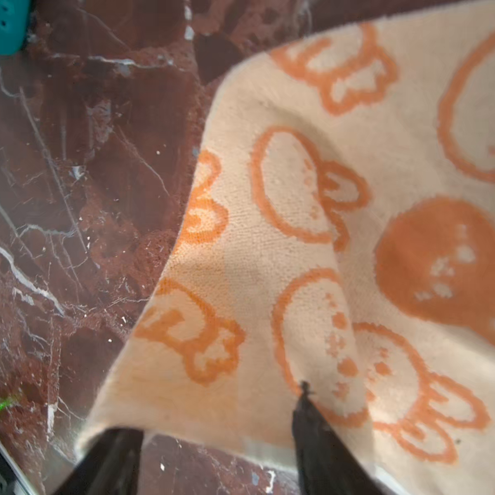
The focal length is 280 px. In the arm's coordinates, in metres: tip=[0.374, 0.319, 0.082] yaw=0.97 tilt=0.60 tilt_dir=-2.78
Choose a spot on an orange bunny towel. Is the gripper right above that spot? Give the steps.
Orange bunny towel: pixel (394, 262)
Spot straight below the gripper: (218, 399)
Error right in the picture ≈ 0.053 m
Error up in the picture ≈ 0.041 m
Picture right, in the arm's axes = (cos(yaw), sin(yaw)) = (cos(0.97), sin(0.97)) = (0.565, 0.825)
Picture up, in the arm's axes = (-sin(yaw), cos(yaw)) = (-0.825, 0.565)
Move = error right * picture right + error up * picture up = 0.053 * (0.565, 0.825) + 0.041 * (-0.825, 0.565) = (-0.004, 0.067) m
Target = tip + move = (0.374, 0.319) + (-0.004, 0.067) = (0.370, 0.386) m
Length of the move = sqrt((-0.004)^2 + 0.067^2) = 0.067 m
Lined up (within 0.02 m)? 0.067 >= 0.02, so no
